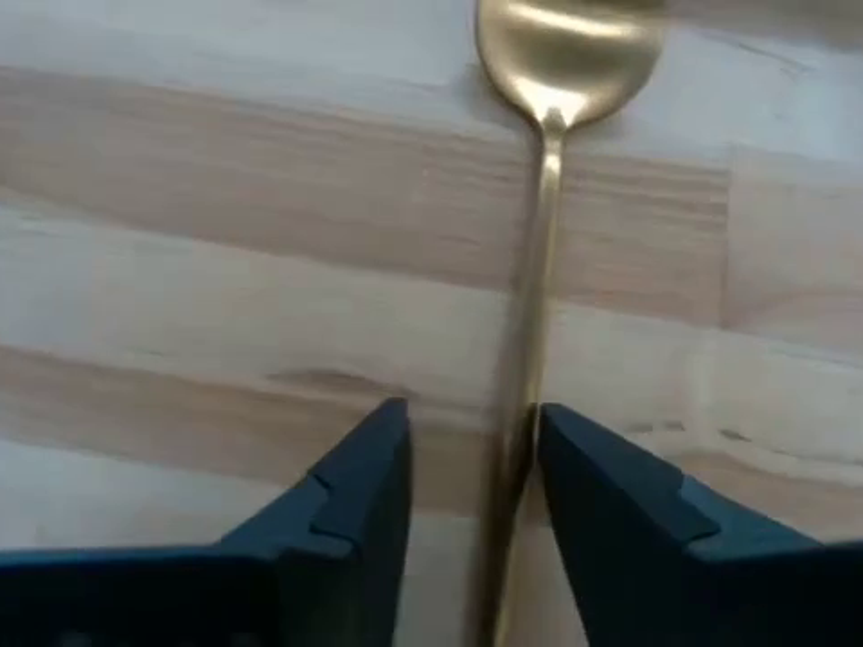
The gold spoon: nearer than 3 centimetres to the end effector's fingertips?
no
